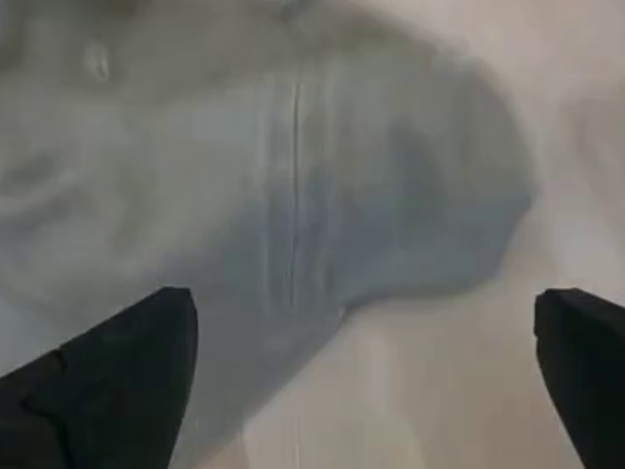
Give the lateral move that would center the gripper on the hat. [mm]
Just about 41mm left.

wrist cam: the hat above or below the jaws' center line, how far
[mm]
26mm up in the wrist view.

If we only count the gripper's forward direction, how far is the hat from the fingertips? [mm]
Still 36mm.

